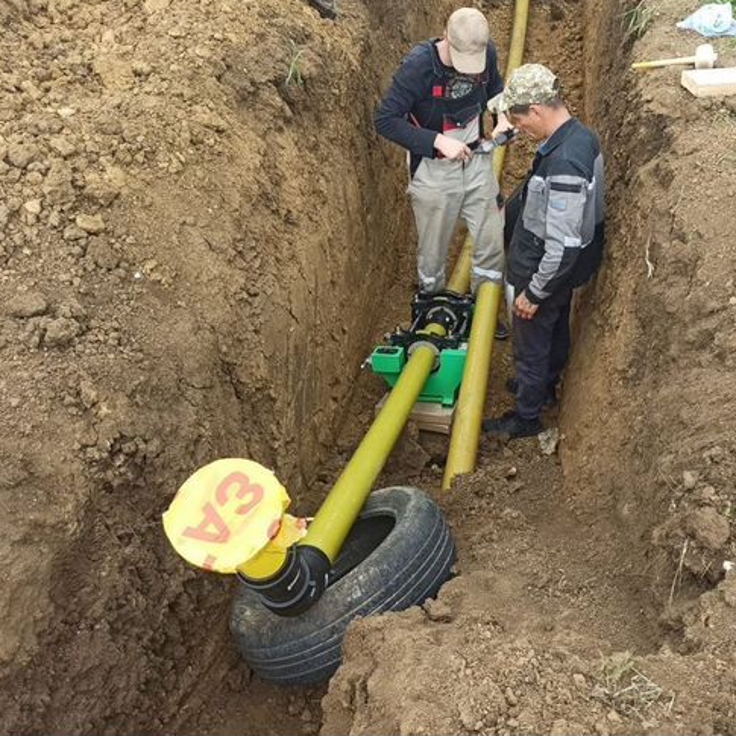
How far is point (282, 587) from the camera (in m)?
2.568
